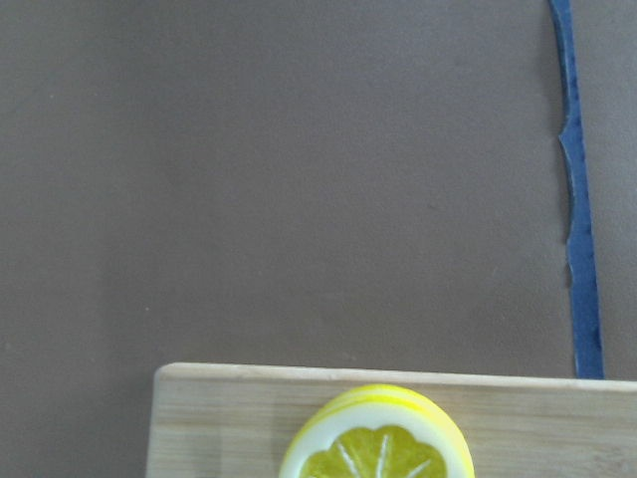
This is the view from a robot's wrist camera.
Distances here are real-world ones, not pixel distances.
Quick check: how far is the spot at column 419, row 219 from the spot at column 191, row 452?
Around 12.1 cm.

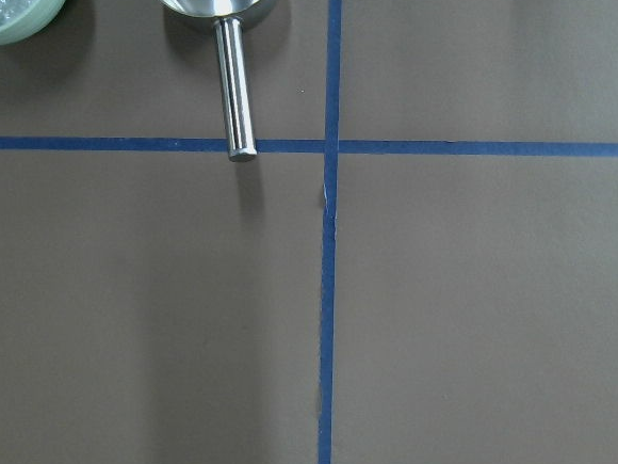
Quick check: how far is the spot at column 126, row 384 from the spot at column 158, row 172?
Around 16.3 cm.

